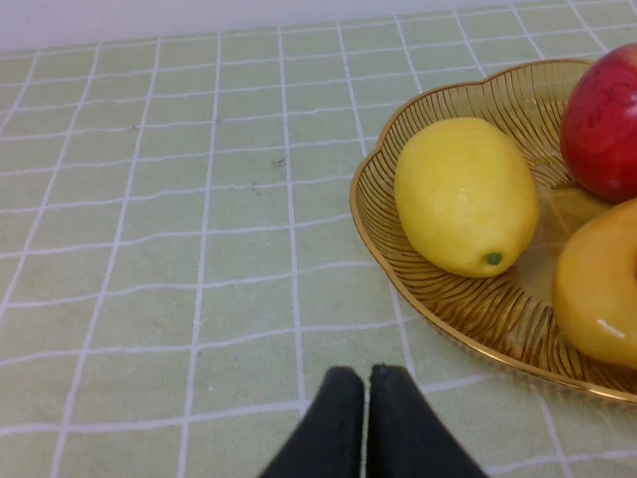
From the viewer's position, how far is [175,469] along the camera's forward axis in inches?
10.16

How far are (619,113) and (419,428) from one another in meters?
0.27

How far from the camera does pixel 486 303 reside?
0.990ft

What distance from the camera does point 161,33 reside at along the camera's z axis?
1.868 ft

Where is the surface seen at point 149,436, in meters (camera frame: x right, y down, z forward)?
(-0.067, 0.079, 0.271)

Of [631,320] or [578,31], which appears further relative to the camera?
[578,31]

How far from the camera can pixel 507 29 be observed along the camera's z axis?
1.729ft

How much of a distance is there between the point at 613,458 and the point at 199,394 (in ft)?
0.54

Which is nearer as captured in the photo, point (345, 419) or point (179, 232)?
point (345, 419)

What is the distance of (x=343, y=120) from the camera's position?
0.44 metres

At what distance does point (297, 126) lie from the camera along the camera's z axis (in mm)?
442

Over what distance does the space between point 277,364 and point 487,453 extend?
0.315 feet

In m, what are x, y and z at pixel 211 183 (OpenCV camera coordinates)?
(-0.063, -0.033, 0.401)

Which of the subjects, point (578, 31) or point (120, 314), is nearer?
point (120, 314)

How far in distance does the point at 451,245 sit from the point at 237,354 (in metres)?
0.11

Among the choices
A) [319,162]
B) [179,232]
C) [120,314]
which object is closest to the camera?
[120,314]

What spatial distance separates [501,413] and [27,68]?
0.46m

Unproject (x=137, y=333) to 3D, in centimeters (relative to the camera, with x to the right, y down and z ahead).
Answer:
(-8.3, 4.4, 31.4)

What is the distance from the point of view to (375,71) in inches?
19.40

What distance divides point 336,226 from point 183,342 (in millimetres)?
104

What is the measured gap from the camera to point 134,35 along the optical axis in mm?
569

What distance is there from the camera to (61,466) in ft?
0.87

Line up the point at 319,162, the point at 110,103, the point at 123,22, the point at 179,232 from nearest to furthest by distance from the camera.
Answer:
the point at 179,232 < the point at 319,162 < the point at 110,103 < the point at 123,22
